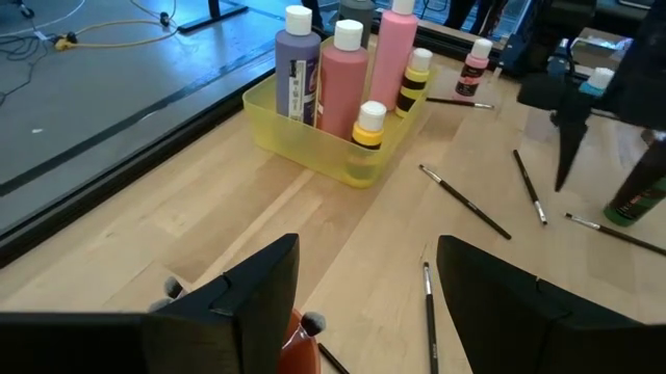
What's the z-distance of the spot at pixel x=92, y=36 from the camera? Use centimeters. around 236.7 cm
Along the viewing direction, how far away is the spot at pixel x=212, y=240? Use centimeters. around 33.3 cm
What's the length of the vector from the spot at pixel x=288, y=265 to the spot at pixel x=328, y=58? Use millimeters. around 295 mm
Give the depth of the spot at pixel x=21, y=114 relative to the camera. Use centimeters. around 171.2 cm
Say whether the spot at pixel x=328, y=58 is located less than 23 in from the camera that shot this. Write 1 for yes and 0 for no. 1
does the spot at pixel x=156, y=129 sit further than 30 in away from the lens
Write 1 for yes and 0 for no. 1
